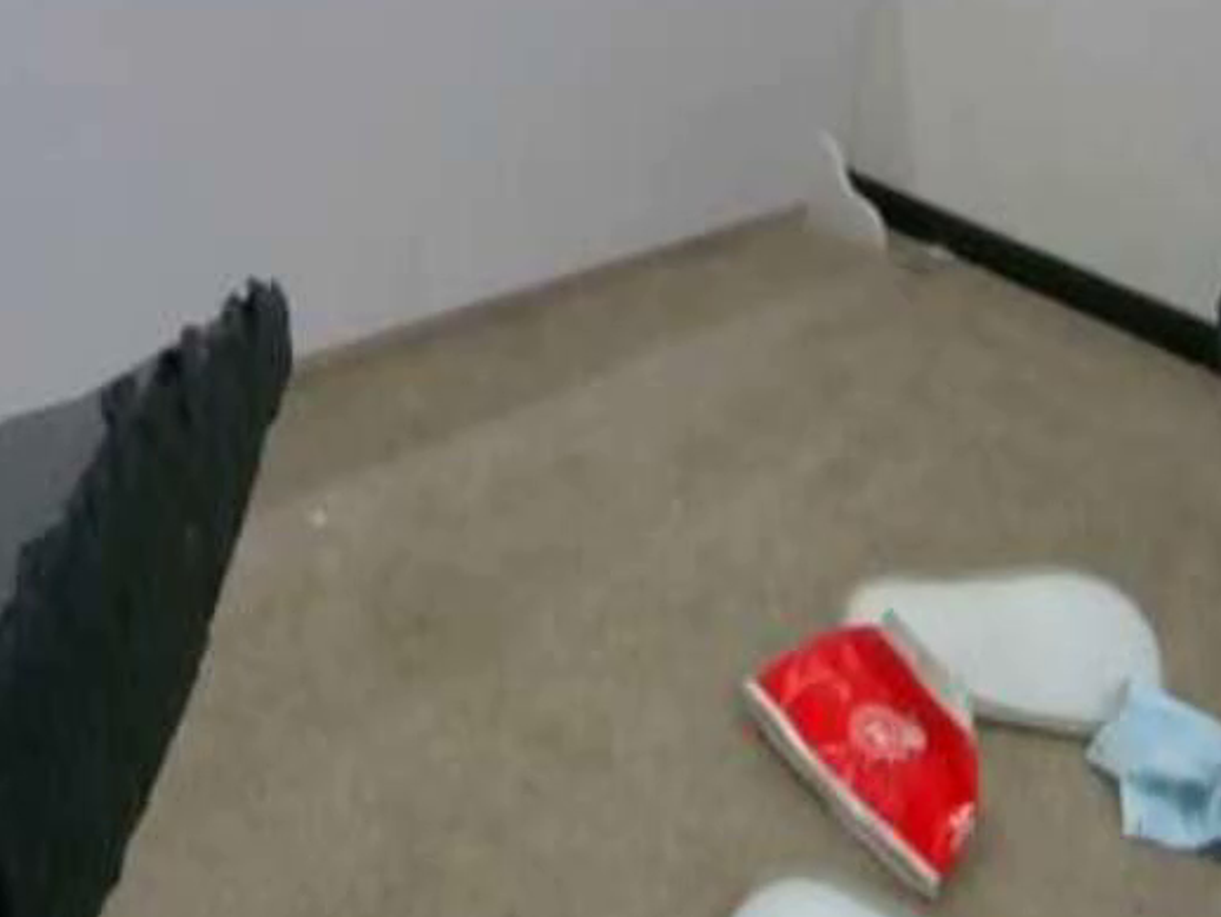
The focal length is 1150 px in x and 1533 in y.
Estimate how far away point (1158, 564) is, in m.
1.084
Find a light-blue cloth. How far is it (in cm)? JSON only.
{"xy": [1175, 762], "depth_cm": 79.0}
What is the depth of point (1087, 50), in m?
1.596
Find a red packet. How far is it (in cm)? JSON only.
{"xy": [868, 715], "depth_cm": 75.6}
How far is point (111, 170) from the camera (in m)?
0.866
